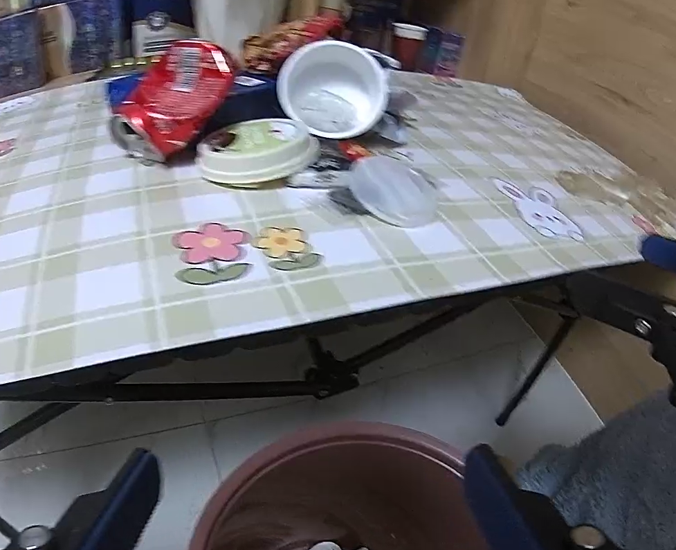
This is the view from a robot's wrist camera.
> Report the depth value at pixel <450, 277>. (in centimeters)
~24.3 cm
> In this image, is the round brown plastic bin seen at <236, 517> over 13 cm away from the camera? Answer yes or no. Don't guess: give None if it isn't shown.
yes
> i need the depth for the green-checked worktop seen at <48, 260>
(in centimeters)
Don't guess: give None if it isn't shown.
~20.3 cm
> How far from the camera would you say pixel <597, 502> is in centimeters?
~28.2 cm
